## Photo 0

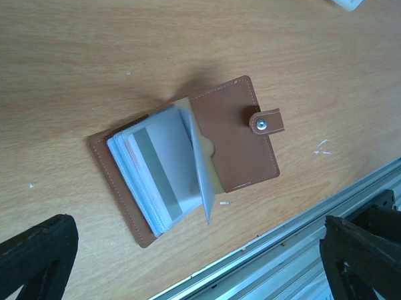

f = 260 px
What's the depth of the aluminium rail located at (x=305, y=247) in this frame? Around 36.2 cm.
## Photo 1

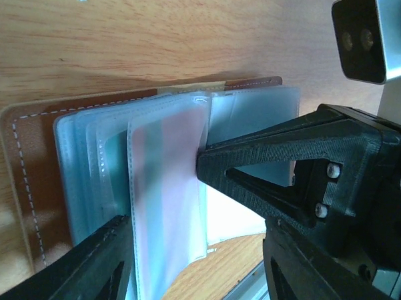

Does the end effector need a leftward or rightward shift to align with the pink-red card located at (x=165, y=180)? Left.
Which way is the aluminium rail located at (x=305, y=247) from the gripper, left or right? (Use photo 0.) Right.
